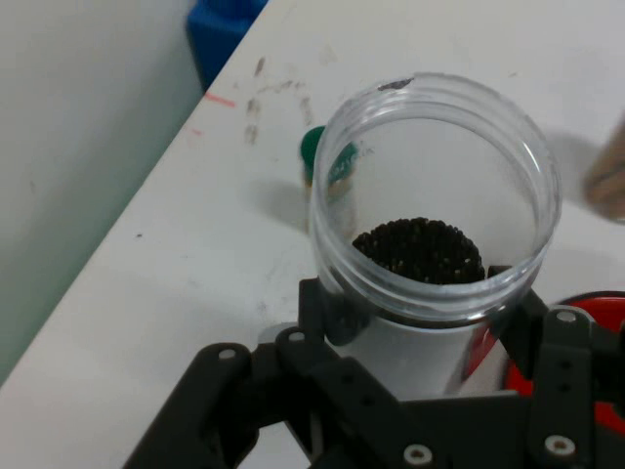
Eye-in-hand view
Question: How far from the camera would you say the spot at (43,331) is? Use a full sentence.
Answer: Looking through the camera, the spot at (43,331) is about 43.1 cm away.

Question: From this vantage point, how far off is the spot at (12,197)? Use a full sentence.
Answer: From the lens, the spot at (12,197) is about 54.0 cm away.

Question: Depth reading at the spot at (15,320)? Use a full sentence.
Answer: From where the picture was taken, the spot at (15,320) is about 59.6 cm away.

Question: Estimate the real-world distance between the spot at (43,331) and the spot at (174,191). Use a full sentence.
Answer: distance from the spot at (43,331) to the spot at (174,191) is roughly 14.3 cm

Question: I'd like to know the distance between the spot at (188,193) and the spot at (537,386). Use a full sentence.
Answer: The spot at (537,386) lies at a distance from the spot at (188,193) of about 40.0 cm.

